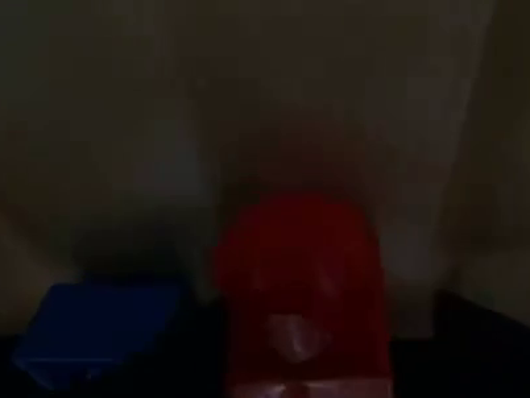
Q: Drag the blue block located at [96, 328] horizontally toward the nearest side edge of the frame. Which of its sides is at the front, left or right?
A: left
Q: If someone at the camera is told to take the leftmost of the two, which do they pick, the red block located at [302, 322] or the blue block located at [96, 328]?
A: the blue block
